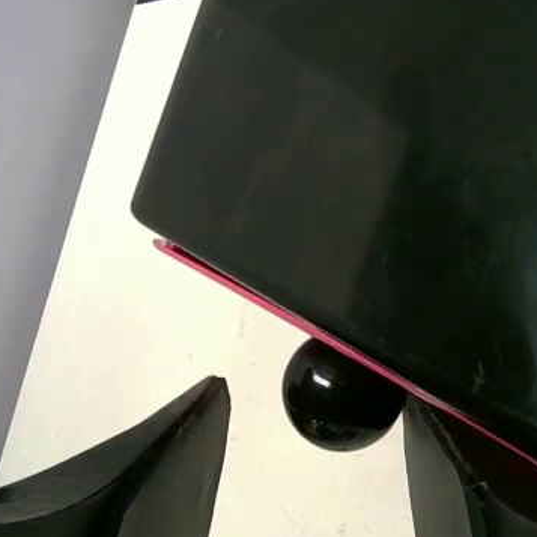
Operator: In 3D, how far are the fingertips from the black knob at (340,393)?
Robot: 18 mm
